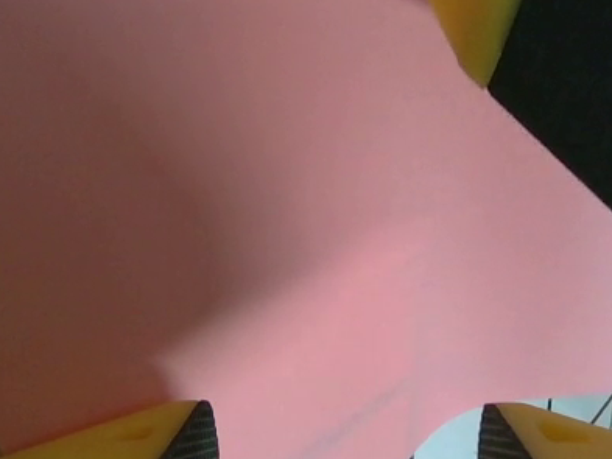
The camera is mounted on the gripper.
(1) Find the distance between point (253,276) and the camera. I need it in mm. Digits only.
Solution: 105
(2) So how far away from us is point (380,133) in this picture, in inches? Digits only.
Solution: 5
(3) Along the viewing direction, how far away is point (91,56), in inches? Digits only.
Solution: 3
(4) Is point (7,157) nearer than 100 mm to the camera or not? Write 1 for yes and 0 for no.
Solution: 1
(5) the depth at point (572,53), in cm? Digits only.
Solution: 7
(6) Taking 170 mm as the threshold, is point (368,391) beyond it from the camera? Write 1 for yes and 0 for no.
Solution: 0
